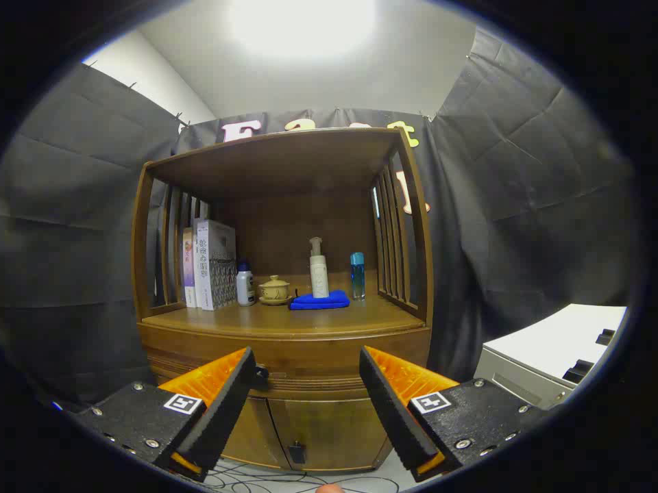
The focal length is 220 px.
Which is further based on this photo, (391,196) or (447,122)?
(447,122)

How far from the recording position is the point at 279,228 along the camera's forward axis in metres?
0.692

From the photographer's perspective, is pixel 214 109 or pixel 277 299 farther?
pixel 214 109

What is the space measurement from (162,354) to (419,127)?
1.842 metres

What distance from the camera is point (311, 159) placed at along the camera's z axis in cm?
45.9

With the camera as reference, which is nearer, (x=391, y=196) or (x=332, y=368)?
(x=332, y=368)

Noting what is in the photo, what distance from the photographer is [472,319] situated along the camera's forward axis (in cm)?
91.6

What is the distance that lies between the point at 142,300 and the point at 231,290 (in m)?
0.279

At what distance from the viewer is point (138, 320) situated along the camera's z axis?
30.7 cm

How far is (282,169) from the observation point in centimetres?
49.6

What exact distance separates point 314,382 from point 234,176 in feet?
1.772

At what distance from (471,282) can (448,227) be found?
0.368 meters

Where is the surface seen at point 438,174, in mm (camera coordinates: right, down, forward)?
(684, -514, 1208)

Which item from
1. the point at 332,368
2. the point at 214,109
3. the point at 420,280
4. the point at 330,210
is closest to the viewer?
the point at 332,368

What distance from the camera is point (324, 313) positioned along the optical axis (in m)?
0.452

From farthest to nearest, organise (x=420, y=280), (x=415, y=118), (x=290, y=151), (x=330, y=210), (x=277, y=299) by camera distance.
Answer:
(x=415, y=118) > (x=330, y=210) > (x=277, y=299) > (x=290, y=151) > (x=420, y=280)

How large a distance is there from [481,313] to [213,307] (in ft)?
3.715

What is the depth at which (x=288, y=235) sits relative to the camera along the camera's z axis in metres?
0.690

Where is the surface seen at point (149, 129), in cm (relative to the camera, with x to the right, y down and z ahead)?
(-108.0, -87.6, 85.8)

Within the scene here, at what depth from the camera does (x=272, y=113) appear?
1.368 m

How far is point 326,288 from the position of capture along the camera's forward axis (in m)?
0.595

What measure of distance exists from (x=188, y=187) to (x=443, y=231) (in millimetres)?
1241

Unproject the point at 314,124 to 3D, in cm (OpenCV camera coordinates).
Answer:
(-8.0, -98.3, 135.1)
